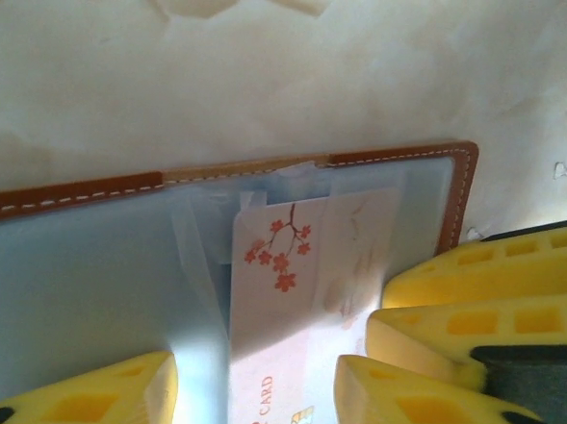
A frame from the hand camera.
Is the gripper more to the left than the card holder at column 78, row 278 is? no
